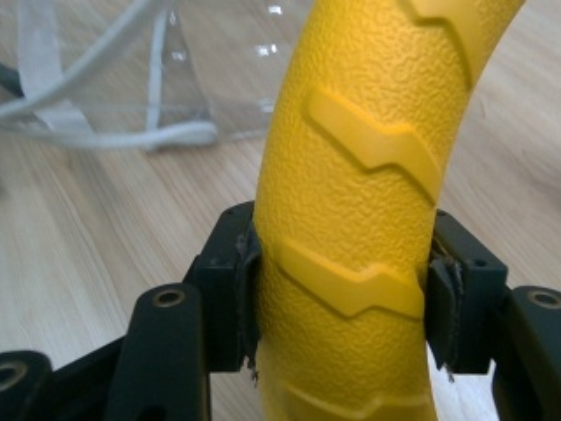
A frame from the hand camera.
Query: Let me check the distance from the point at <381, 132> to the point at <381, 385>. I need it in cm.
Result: 4.9 centimetres or so.
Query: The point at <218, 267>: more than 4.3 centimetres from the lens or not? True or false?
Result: true
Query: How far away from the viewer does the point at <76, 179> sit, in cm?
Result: About 32.0 centimetres from the camera.
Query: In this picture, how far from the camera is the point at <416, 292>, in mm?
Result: Estimated at 76 millimetres.
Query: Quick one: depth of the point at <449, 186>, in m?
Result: It's 0.264 metres away.
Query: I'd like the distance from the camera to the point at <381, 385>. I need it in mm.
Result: It's 75 millimetres away.
